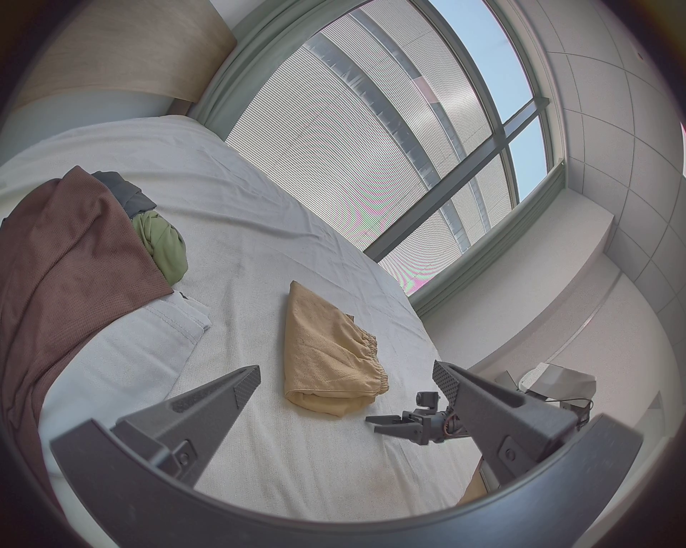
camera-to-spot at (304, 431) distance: 22 cm
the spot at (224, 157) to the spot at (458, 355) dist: 240 cm
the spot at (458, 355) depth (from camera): 164 cm
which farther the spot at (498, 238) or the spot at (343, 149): the spot at (498, 238)
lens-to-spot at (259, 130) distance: 84 cm
